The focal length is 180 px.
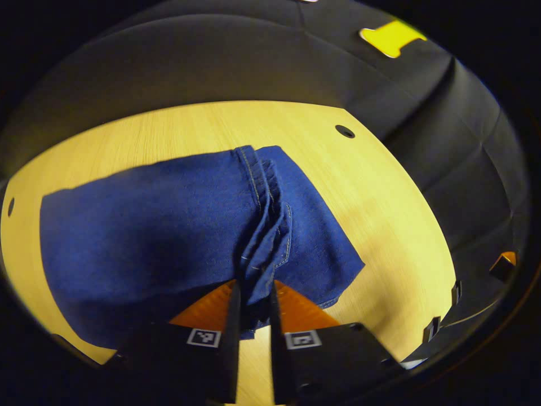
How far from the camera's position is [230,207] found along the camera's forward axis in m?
0.16

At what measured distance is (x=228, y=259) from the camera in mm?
141

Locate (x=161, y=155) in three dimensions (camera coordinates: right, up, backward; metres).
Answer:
(-0.139, 0.070, -0.195)

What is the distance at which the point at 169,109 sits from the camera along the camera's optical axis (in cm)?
24.0

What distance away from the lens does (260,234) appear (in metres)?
0.16

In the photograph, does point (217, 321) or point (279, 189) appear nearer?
point (217, 321)

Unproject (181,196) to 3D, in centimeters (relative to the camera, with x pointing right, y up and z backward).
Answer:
(-8.4, 0.7, -15.5)

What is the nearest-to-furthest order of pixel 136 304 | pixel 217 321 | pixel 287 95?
pixel 217 321 < pixel 136 304 < pixel 287 95

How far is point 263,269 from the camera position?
141 millimetres

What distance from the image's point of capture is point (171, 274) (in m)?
0.12

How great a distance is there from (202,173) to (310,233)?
127mm

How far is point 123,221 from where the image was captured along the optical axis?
5.19 inches

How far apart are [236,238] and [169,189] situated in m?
0.09

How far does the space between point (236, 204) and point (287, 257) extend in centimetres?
7.3

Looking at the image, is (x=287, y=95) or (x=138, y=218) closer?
(x=138, y=218)

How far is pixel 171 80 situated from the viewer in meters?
0.18

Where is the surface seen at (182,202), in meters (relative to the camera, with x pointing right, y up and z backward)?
(-0.081, 0.001, -0.153)

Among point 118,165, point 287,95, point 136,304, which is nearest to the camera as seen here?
point 136,304

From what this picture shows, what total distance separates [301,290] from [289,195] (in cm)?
10.8

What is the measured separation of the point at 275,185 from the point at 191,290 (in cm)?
13.8

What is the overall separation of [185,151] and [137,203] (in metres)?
0.10

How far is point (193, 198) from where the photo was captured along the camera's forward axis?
6.21 inches

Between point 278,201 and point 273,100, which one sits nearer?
point 278,201
